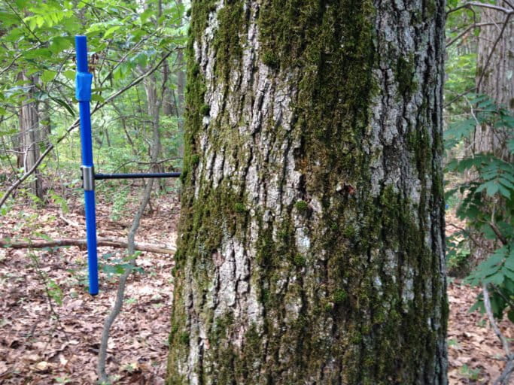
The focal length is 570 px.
Guess how far the blue tool shaft is from the lens.
A) 188 cm B) 127 cm C) 86 cm
C
Distance of the point at (296, 177) from the lens?
A) 75 cm B) 25 cm C) 52 cm D) 36 cm
A
Determine the distance from the blue tool shaft at pixel (86, 156) to the point at (397, 153).
A) 95 cm B) 45 cm
B
depth from camera for the point at (212, 141)
A) 52 cm B) 34 cm C) 78 cm
C
